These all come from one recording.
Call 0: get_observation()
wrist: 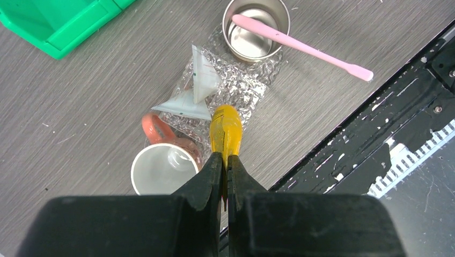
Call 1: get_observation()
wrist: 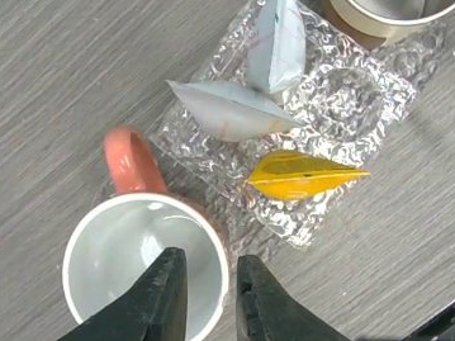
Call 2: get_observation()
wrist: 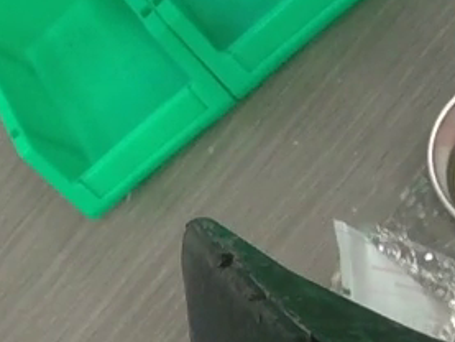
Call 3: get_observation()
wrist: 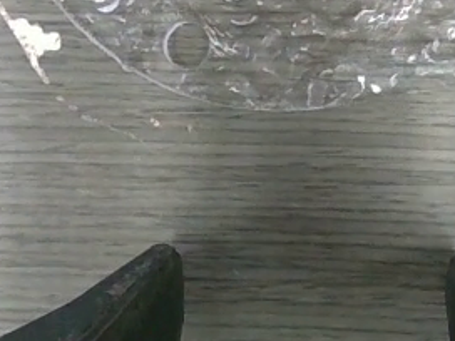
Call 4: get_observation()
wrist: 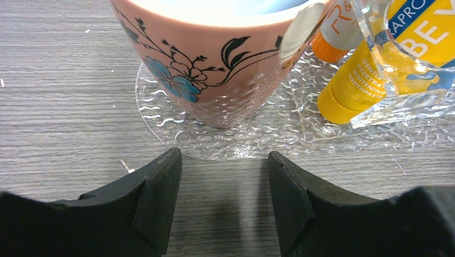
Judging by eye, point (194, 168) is 14.9 cm from the camera.
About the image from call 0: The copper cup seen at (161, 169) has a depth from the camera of 33.5 cm.
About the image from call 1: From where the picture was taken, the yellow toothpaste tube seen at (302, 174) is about 22.2 cm away.
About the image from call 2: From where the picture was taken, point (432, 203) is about 41.1 cm away.
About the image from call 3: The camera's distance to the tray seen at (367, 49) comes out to 14.8 cm.
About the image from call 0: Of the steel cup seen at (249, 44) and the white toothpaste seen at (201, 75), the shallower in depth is the white toothpaste.
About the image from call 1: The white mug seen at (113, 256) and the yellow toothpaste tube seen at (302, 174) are 13.8 cm apart.
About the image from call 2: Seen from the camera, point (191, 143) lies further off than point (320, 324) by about 38.3 cm.
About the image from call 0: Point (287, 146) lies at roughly 37.0 cm from the camera.
